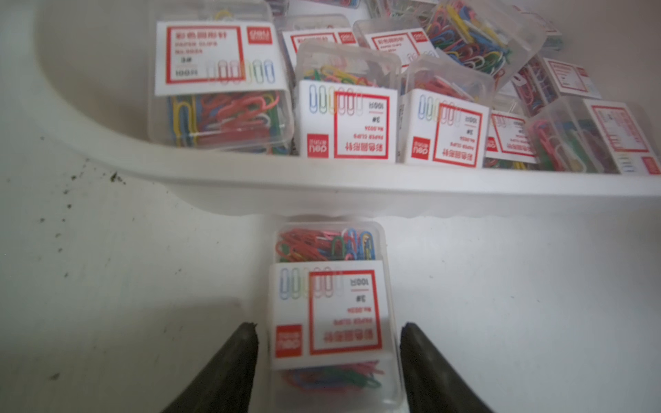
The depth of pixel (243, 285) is 0.11 metres.
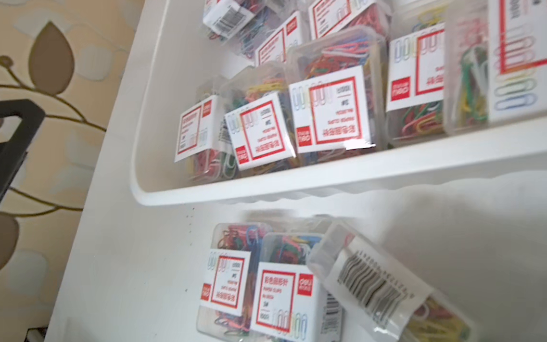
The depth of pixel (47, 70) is 0.65 metres.
